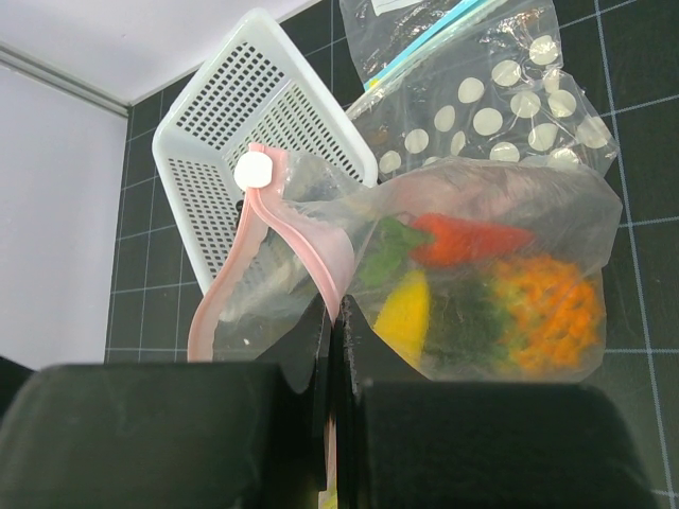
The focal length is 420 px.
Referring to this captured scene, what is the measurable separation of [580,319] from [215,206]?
1.578 feet

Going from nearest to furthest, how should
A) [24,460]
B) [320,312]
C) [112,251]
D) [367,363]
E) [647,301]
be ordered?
[24,460]
[367,363]
[320,312]
[647,301]
[112,251]

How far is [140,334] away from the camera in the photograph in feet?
2.418

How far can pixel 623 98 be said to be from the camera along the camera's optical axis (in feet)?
1.249

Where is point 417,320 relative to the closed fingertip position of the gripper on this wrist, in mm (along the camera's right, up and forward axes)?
(54, -27, 129)

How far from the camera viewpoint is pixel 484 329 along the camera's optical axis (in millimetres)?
306

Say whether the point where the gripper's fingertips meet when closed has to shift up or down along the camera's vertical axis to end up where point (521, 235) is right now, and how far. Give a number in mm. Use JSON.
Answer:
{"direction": "up", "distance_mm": 32}

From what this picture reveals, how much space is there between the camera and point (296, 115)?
60.6 centimetres

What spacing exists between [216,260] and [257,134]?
228 mm

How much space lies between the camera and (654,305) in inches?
13.52

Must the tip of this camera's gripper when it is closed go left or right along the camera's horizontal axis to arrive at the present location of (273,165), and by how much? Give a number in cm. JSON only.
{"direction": "left", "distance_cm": 2.3}

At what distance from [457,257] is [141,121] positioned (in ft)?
2.646

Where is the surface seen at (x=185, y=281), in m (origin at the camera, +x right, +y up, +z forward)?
(-0.260, -0.046, 0.691)

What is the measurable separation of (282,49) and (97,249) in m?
0.608

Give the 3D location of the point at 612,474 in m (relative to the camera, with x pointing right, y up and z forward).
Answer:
(0.019, -0.016, 0.029)

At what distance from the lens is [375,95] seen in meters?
0.527

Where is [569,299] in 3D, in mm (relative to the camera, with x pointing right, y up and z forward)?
(178, -36, 322)

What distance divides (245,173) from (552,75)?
38.0cm

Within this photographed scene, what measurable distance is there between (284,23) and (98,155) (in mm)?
505

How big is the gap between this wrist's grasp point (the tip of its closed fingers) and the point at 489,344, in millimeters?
199

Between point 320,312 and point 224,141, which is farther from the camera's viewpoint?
point 224,141

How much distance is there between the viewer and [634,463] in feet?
0.100

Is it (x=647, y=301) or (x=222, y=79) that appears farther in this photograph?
(x=222, y=79)

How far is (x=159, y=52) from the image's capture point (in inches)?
30.29

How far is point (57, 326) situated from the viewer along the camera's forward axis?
0.782 meters

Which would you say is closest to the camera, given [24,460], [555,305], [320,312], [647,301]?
[24,460]

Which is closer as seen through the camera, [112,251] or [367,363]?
[367,363]
